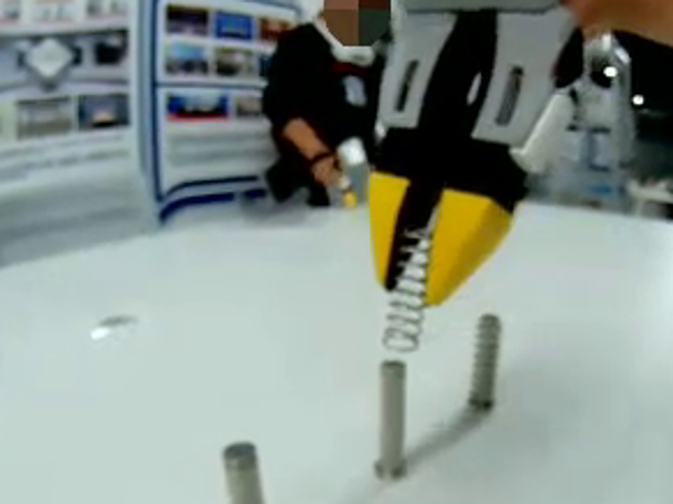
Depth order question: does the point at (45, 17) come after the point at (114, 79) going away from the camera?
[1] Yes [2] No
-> [2]
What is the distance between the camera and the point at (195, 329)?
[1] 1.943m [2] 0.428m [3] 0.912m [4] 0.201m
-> [2]
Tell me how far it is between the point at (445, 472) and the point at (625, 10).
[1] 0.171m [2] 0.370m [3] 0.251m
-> [3]
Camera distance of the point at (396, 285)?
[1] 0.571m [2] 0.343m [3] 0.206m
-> [3]
